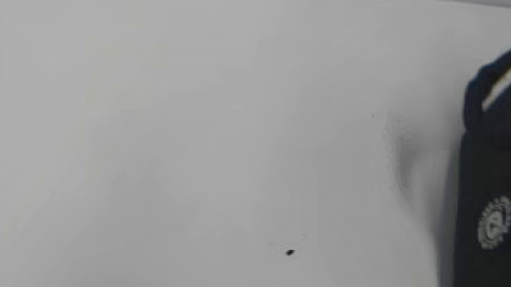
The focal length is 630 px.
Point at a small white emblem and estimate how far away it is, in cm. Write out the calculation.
Pixel: (497, 216)
Edges: (484, 249), (507, 196)
Size in pixels = sqrt((507 - 484)^2 + (249 - 196)^2) = 58 px
Physical size: about 3.5 cm
Depth = focal length * physical size / size in pixels = 630 * 3.5 / 58 = 38.0 cm
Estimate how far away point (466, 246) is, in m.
0.415
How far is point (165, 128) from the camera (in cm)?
51.4
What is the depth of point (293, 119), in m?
0.526
